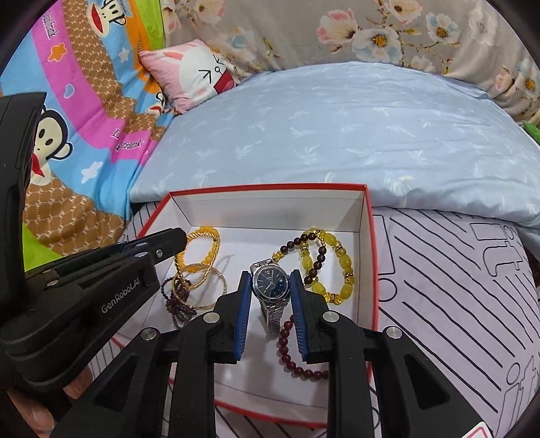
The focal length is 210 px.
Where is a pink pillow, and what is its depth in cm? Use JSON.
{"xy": [190, 73], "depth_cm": 59.9}
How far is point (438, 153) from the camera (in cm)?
22.3
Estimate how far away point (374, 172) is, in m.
0.219
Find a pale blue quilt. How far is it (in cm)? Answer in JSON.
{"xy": [428, 142], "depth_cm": 24.6}
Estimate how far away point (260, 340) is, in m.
0.164
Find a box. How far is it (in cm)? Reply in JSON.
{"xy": [255, 219], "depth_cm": 23.8}
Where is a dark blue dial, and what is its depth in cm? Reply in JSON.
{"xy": [270, 279], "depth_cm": 12.2}
